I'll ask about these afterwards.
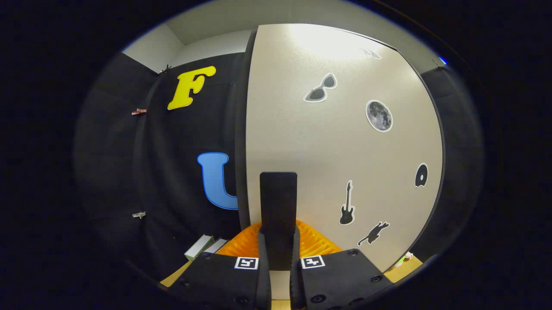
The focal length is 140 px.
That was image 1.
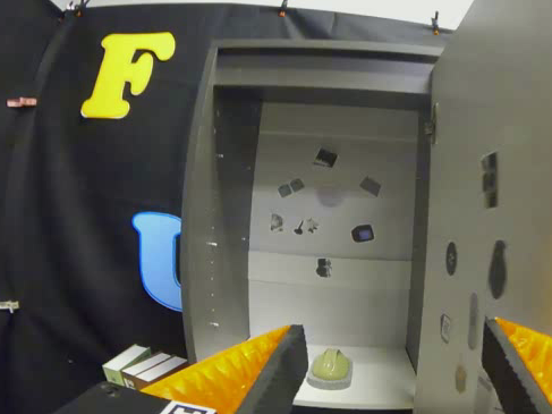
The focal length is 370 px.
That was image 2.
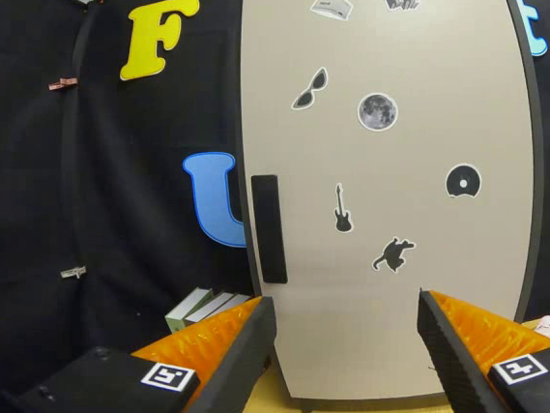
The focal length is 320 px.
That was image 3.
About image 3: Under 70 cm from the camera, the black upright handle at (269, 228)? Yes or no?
yes
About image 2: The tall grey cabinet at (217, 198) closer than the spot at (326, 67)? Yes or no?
no
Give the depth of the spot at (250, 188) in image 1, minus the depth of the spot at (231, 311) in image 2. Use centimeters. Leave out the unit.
-56.8
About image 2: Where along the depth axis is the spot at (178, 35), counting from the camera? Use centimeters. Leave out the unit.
103.1
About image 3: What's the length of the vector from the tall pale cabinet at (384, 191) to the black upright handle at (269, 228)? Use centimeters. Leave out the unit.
14.5
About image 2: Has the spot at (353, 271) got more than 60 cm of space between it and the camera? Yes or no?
yes
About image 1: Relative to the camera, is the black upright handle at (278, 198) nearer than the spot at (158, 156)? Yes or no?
yes
